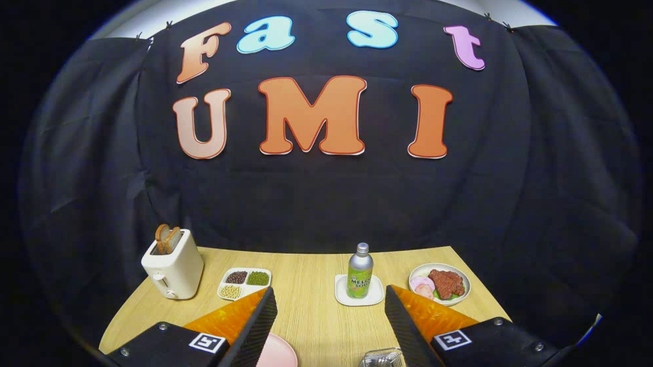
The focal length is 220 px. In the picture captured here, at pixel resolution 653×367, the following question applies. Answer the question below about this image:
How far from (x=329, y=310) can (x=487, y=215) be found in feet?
2.557

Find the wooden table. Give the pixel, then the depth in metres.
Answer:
[325,338], 0.363 metres

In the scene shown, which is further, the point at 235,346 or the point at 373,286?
the point at 373,286

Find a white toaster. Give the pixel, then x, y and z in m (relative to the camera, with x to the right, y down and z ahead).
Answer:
(172, 269), at (-0.399, 0.241, 0.406)

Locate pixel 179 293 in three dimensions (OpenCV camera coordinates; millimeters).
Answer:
(-412, 334, 416)

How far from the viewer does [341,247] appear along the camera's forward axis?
85.3cm

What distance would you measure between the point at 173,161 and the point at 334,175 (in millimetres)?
737

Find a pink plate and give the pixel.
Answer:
(276, 365)

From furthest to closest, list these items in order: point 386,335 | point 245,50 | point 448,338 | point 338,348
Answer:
point 245,50 → point 386,335 → point 338,348 → point 448,338

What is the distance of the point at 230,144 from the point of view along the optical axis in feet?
2.478

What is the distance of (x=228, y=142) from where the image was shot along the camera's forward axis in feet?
2.469

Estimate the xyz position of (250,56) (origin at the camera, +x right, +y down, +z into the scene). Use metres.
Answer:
(-0.281, -0.556, 0.639)

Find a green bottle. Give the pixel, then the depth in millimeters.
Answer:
(359, 274), 461 millimeters

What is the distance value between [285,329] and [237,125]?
763 millimetres

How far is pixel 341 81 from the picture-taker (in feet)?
2.150

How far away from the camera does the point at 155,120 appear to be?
2.444 feet

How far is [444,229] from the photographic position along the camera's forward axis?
82.2 cm

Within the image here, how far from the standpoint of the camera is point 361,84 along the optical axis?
65.4cm

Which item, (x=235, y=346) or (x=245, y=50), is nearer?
(x=235, y=346)

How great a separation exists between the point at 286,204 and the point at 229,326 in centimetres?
74.5

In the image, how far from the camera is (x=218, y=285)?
0.531m

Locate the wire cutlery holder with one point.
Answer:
(383,366)
